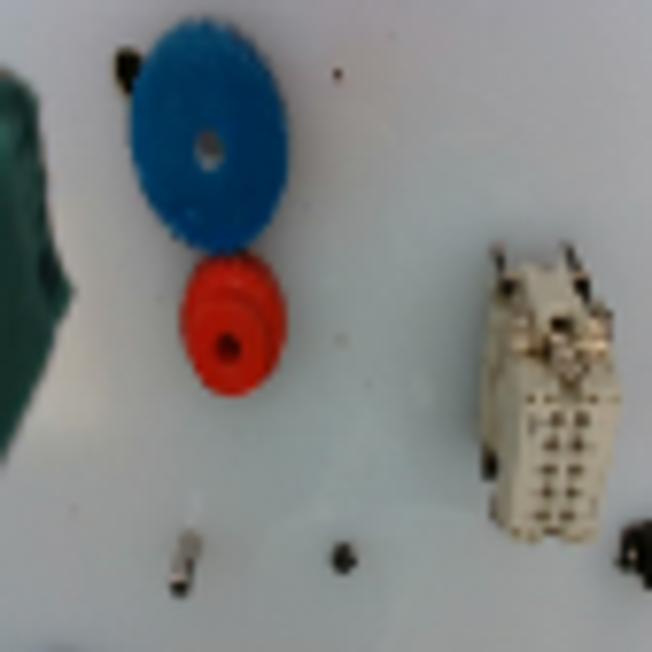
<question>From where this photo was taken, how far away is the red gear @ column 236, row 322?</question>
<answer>276 millimeters.</answer>
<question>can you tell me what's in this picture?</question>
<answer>a blue disc and a smaller red round part sit on a pale surface with a cream connector-like block, a few small bits of hardware and something dark green at the left edge.</answer>
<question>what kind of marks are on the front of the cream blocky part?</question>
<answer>it has two columns of small dark holes running down it.</answer>
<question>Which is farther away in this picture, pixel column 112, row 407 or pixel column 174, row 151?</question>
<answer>Pixel column 112, row 407.</answer>
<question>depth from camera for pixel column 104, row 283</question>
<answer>306 millimeters.</answer>
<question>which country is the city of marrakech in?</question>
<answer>marrakech is in morocco.</answer>
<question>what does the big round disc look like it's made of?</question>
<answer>plastic</answer>
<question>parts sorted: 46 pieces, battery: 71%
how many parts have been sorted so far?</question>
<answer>46 pieces</answer>
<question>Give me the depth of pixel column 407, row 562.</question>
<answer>344 millimeters.</answer>
